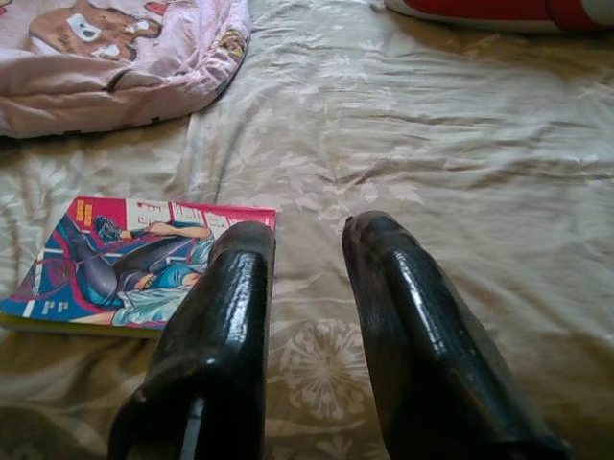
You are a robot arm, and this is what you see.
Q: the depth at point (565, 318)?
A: 35.2 centimeters
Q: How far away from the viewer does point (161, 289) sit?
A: 33.2 centimeters
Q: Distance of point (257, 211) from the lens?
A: 41.2 centimeters
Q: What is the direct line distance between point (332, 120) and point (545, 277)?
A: 33.0 centimeters
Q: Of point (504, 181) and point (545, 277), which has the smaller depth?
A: Point (545, 277)
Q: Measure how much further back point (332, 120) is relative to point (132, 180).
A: 11.1 centimeters
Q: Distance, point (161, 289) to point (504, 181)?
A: 41.0 centimeters
